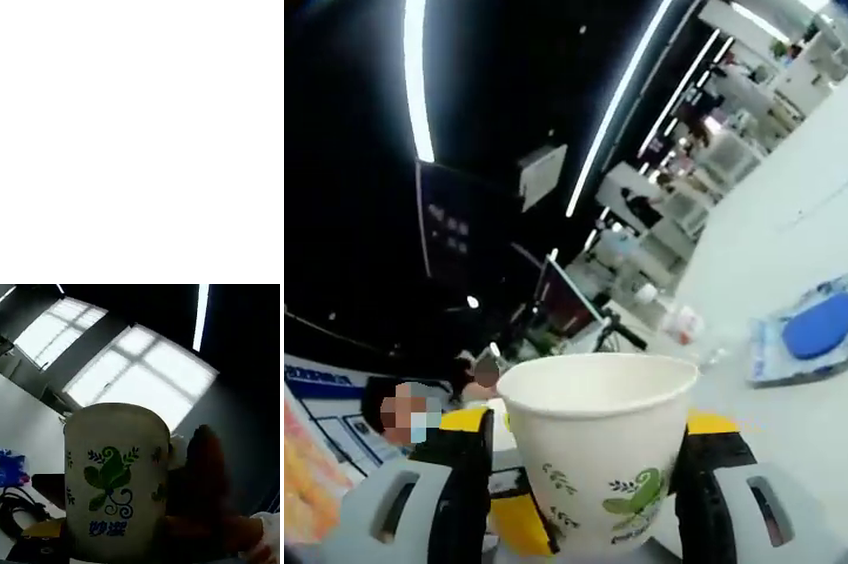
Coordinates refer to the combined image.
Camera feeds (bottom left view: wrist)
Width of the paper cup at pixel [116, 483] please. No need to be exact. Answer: 57 millimeters
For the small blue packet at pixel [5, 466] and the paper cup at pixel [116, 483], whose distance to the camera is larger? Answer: the small blue packet
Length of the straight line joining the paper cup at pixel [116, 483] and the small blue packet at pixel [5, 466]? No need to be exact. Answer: 358 millimeters
